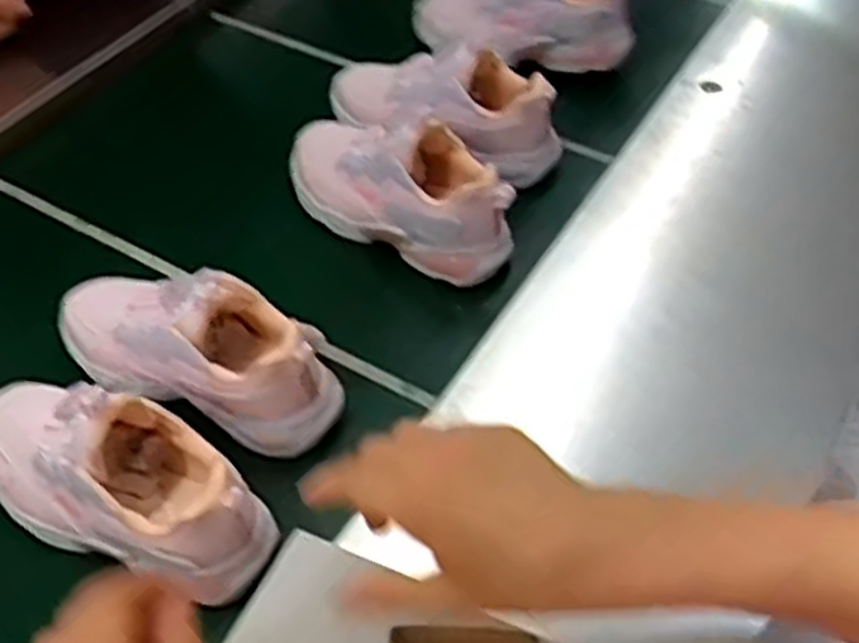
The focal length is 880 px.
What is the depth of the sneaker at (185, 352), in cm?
59.9
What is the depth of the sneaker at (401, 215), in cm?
70.4
